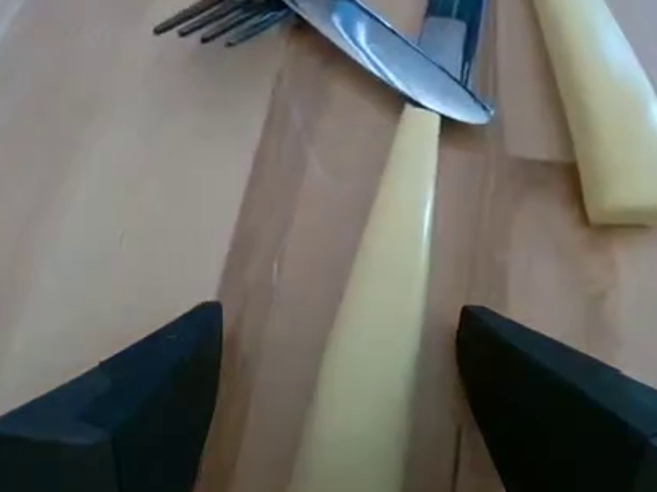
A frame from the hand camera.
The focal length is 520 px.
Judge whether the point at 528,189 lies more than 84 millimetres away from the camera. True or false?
true

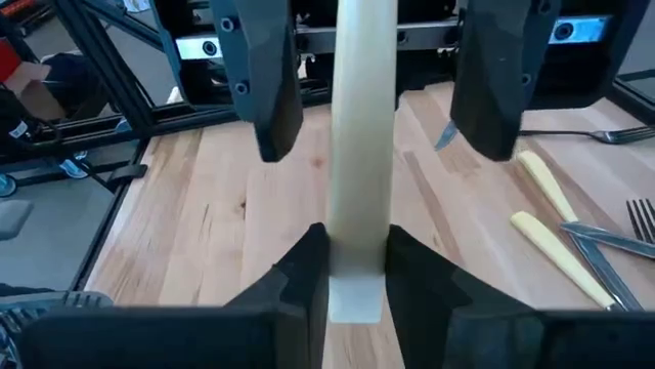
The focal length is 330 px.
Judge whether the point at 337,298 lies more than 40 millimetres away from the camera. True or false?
true

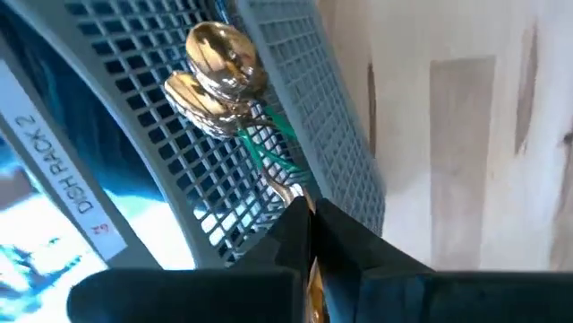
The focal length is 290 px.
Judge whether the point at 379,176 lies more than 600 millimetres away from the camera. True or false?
false

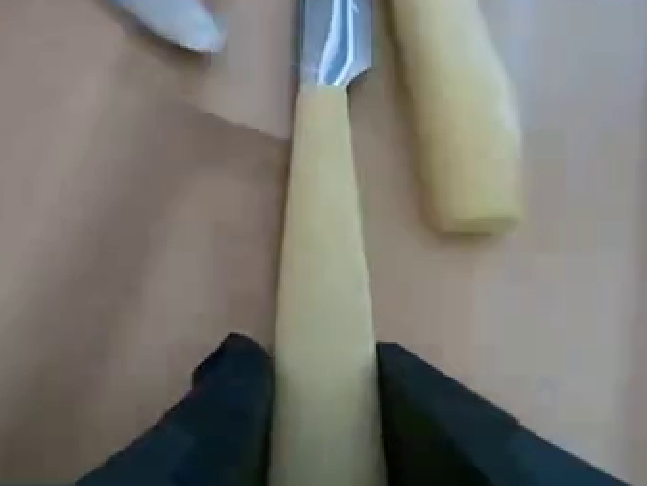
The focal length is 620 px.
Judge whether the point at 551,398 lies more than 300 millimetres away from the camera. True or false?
false

